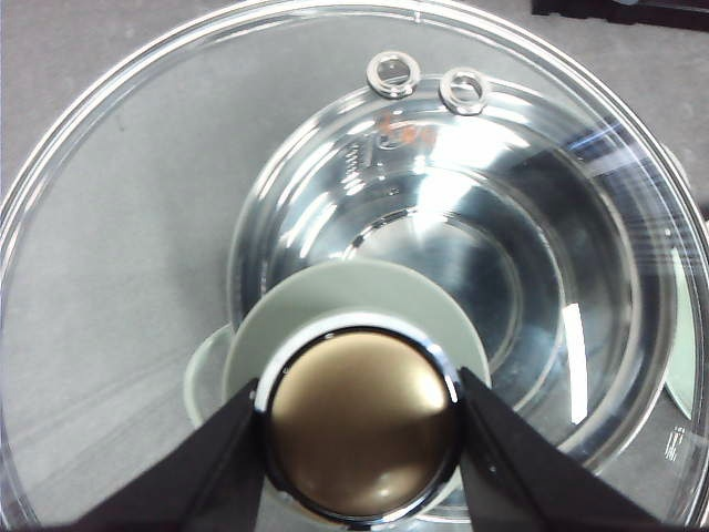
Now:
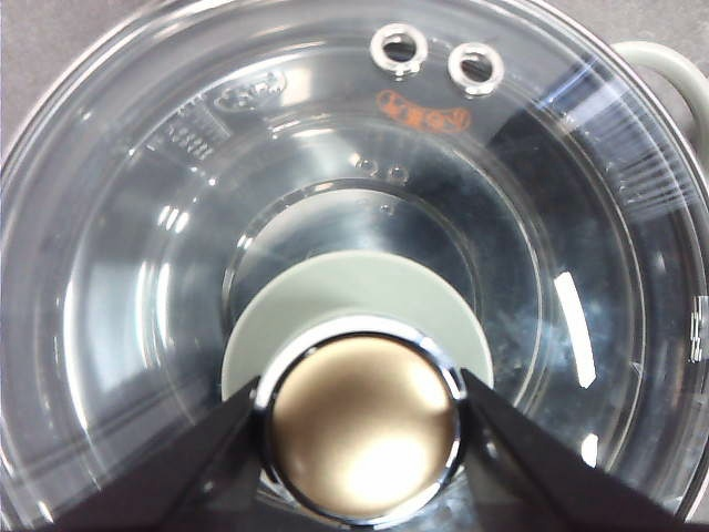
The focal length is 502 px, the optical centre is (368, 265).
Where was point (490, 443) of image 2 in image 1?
on the gripper
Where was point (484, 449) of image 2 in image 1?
on the gripper
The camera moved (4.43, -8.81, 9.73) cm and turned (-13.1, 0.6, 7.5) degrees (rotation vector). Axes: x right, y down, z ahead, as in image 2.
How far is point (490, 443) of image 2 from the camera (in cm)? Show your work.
Match in image 1: it moves with the camera, so can't triangulate
Depth: about 9.6 cm
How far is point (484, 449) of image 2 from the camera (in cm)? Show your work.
Match in image 1: it moves with the camera, so can't triangulate
Depth: about 10.0 cm
